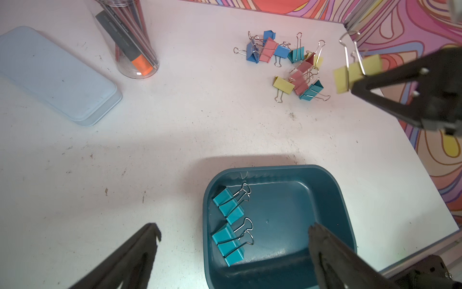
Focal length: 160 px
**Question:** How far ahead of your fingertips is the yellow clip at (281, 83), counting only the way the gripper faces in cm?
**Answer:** 37.4 centimeters

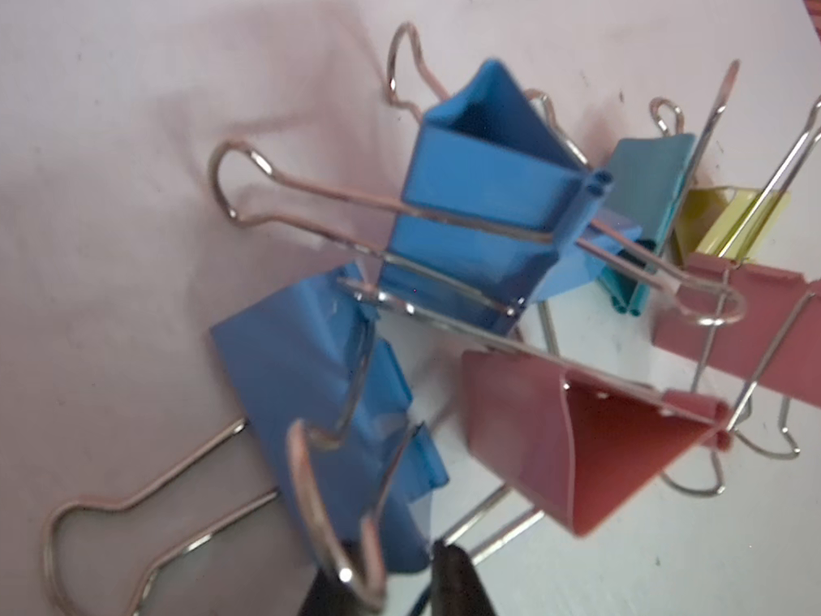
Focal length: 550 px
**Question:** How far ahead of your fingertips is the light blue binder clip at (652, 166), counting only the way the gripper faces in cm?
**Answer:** 10.6 centimeters

